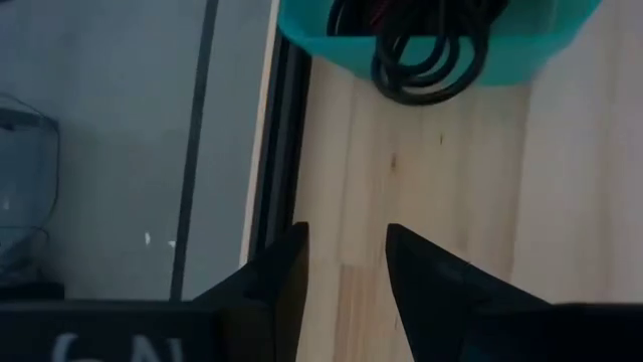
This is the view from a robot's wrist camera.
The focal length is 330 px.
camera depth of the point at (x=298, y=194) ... 21.0 centimeters.
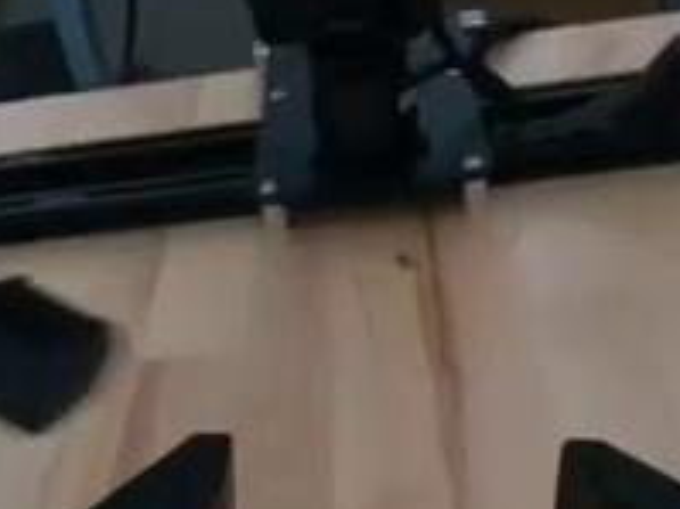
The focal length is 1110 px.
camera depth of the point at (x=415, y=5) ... 55.0 centimeters.
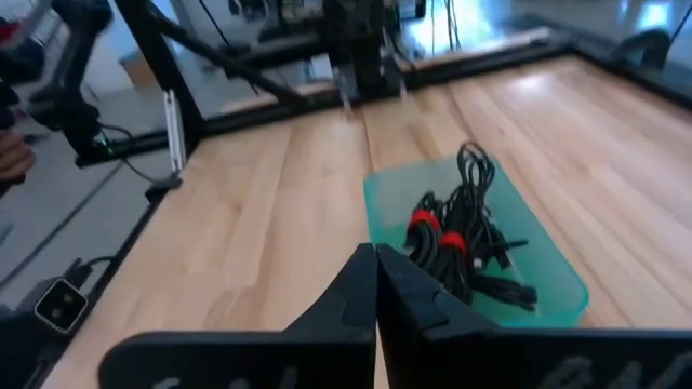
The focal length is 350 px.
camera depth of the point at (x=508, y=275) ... 27.9 centimeters.
